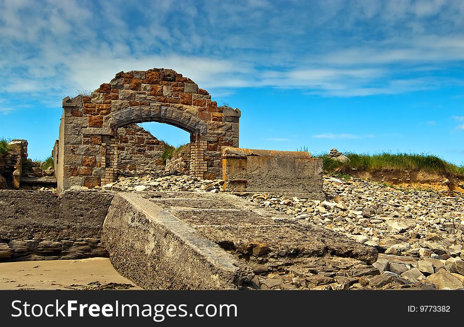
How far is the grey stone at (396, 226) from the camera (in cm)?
764.1
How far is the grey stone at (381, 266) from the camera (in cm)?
498.8
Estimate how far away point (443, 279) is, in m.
4.504
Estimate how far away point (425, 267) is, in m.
5.041
